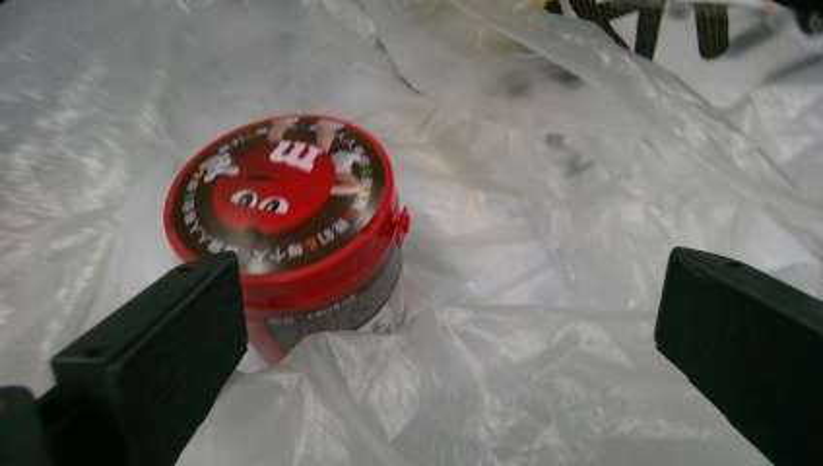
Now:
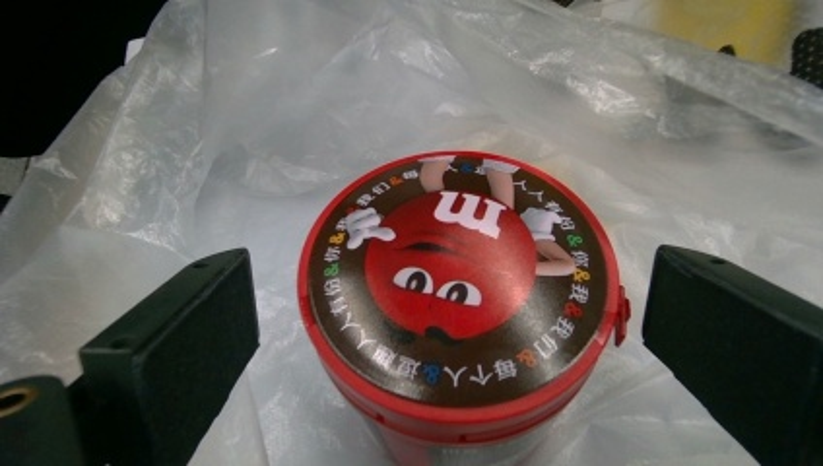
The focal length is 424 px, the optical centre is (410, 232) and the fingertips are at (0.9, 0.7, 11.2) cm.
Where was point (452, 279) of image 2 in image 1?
[270, 197]
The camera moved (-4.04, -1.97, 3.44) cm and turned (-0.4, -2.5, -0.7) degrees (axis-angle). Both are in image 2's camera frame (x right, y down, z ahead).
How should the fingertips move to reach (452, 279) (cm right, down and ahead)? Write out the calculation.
In image 1: (270, 197)
Lens distortion: small
With the camera's turn undone = (270, 197) rotated by (0.4, 2.5, 0.7) degrees = (291, 193)
Shift in x = 291 - 452 = -161 px
Pixels from centre = 291 - 410 = -119 px
Depth = (focal length * move right - pixels from centre * move ahead) / shift = (424 * (-4.04) - (-119) * 3.44) / (-161) = (-1712.96 - (-409.36)) / (-161) = -1303.6 / (-161) = 8.1 cm
Right of the camera = (x - centre x) * depth / focal length = (452 - 410) * 8.1 / 424 = 0.8 cm
Down from the camera = (y - centre y) * depth / focal length = (279 - 232) * 8.1 / 424 = 0.9 cm
From the fingertips = (right, down, depth) - fingertips = (0.8, 0.9, 8.1) - (0.9, 0.7, 11.2) = (-0.1, 0.2, -3.1) cm
Between the fingers? maybe
